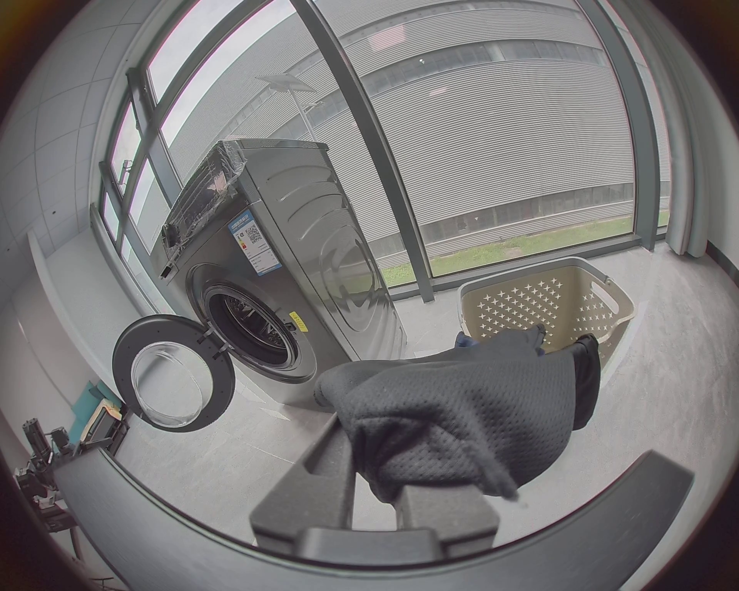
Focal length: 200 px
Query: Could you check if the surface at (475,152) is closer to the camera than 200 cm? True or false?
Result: True
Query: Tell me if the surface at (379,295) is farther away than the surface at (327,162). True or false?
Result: True
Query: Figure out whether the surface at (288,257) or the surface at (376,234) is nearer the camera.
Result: The surface at (288,257)
